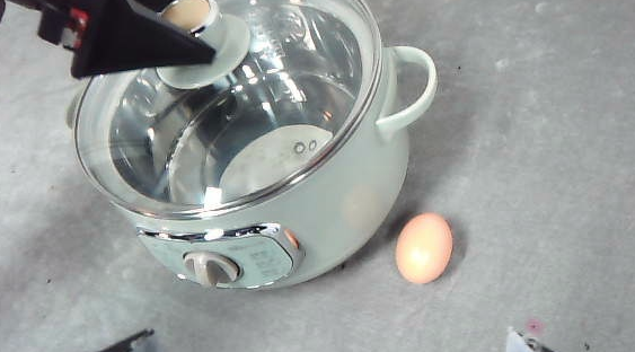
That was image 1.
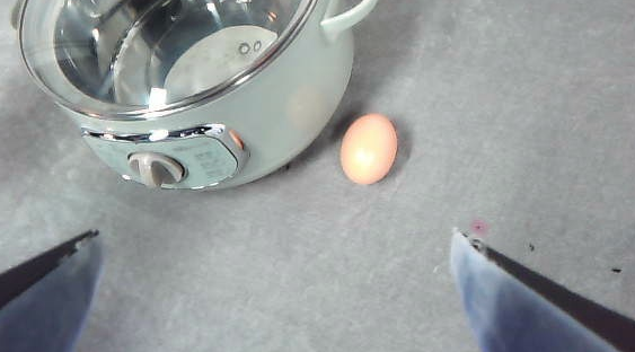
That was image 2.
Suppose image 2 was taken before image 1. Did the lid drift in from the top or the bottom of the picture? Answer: the top
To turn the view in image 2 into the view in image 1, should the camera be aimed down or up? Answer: up
